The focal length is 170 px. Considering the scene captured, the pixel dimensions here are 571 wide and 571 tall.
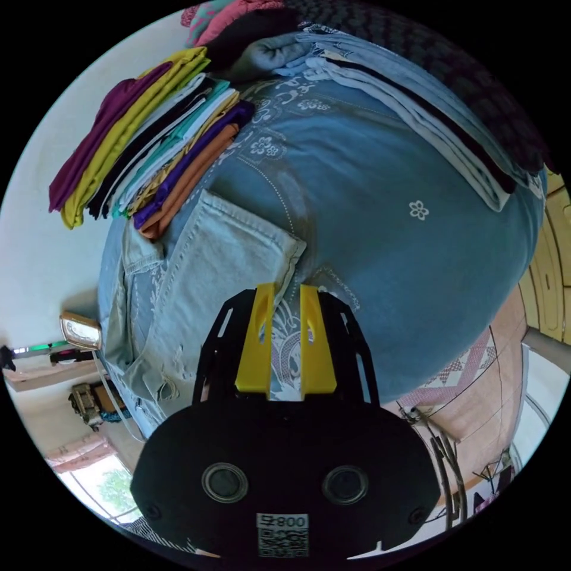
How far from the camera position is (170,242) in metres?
0.336

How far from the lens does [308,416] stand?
4.5 centimetres

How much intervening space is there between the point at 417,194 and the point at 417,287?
12.7 cm

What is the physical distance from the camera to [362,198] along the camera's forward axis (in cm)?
19.2

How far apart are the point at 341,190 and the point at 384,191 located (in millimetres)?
60

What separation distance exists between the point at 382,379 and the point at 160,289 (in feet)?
1.687

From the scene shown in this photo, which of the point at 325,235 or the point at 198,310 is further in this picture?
the point at 198,310

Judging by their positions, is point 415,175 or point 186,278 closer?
point 415,175

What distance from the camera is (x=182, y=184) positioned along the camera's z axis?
0.273 metres

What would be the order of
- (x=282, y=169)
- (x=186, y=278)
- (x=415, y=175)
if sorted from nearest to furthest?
(x=415, y=175) < (x=282, y=169) < (x=186, y=278)

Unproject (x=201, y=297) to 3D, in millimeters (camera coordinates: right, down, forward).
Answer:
(-172, 13, 303)

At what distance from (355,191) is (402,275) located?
5.05 inches

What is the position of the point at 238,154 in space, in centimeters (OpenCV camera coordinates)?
(-10.0, -26.7, 25.4)

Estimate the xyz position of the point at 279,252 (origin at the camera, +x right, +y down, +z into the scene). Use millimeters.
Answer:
(-14, -55, 234)

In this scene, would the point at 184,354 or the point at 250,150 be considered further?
the point at 184,354

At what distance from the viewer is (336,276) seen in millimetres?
214

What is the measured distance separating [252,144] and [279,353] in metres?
0.380

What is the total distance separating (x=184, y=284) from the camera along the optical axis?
32.0 centimetres

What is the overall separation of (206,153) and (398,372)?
0.512 meters

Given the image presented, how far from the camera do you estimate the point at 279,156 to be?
227mm

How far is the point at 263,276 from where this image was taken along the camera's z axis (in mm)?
249

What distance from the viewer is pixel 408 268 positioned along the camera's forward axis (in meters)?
0.179

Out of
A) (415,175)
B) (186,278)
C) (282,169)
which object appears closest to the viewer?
(415,175)
